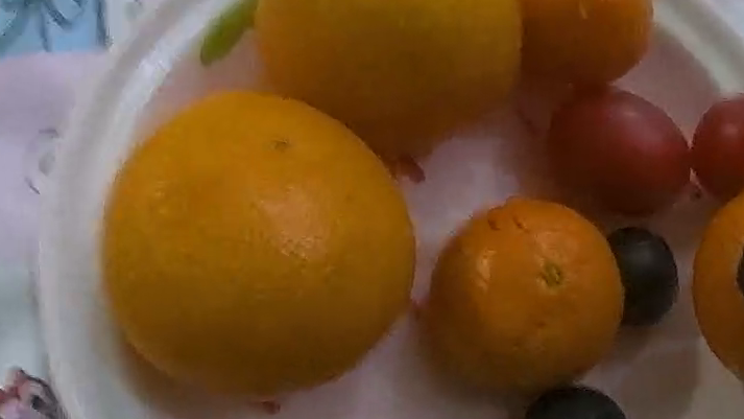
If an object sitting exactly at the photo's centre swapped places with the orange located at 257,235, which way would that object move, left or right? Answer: left
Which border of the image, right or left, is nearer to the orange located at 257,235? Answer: left
